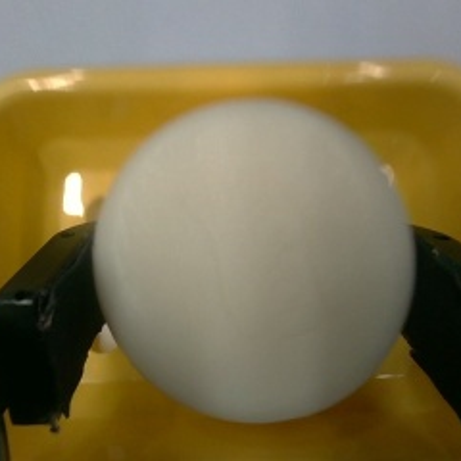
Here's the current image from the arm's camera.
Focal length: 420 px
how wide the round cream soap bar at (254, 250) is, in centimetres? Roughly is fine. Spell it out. five centimetres
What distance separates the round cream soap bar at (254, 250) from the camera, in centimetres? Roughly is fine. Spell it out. eight centimetres
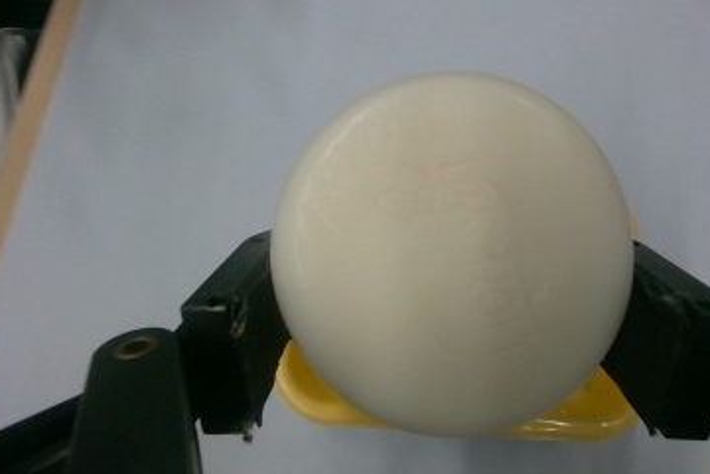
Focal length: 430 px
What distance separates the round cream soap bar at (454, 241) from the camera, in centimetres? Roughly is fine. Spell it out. six centimetres
